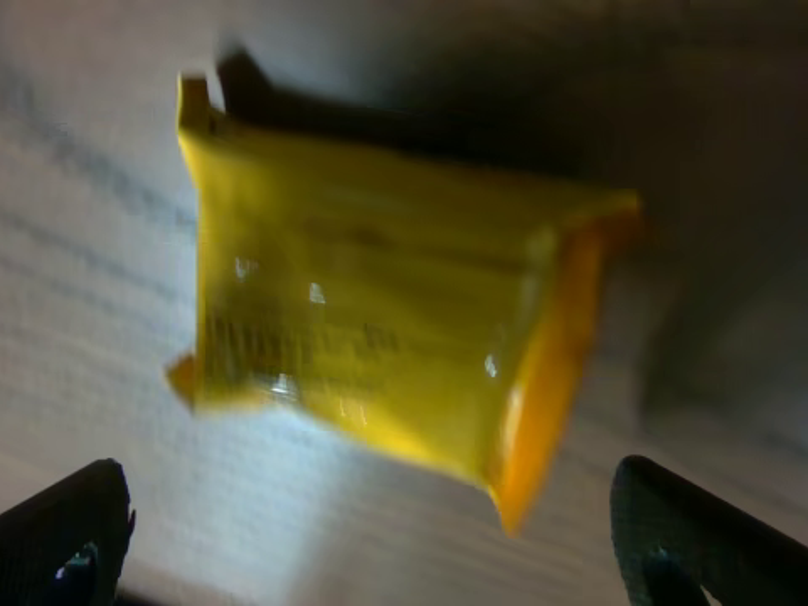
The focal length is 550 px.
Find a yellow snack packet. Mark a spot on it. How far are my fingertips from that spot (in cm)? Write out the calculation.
Where the fingertips would meet: pixel (360, 501), depth ≈ 9.5 cm
Yellow snack packet: pixel (398, 268), depth ≈ 7.6 cm
Forward = object depth - fingertip depth = 7.6 - 9.5 = -1.9 cm
Right of the fingertips ≈ 0.5 cm
Down from the fingertips ≈ -3.9 cm
Straight-line distance = √(forward² + right² + down²) = √((-1.9)² + 0.5² + (-3.9)²) = 4.4 cm
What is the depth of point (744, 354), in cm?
9.7
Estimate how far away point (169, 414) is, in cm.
13.5
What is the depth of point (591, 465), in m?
0.114
